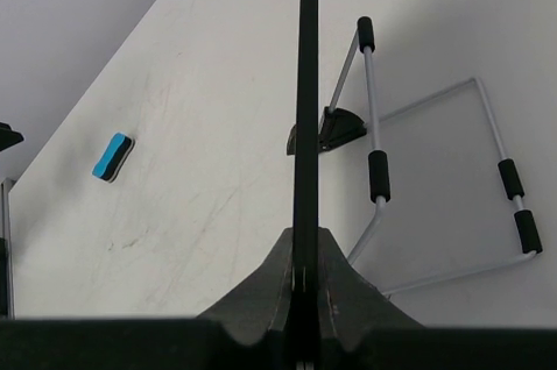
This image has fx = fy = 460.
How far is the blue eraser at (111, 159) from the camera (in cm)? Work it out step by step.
Actual span ≈ 6.9 cm
Edge pixels: (101, 178), (125, 136)
Span in pixels = √((125 − 101)² + (178 − 136)²) = 48 px
Distance from the camera = focal length × actual span / span in pixels = 460 × 6.9 / 48 = 66.1 cm
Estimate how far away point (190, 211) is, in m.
0.506
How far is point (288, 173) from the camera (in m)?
0.437
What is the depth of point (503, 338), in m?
0.033
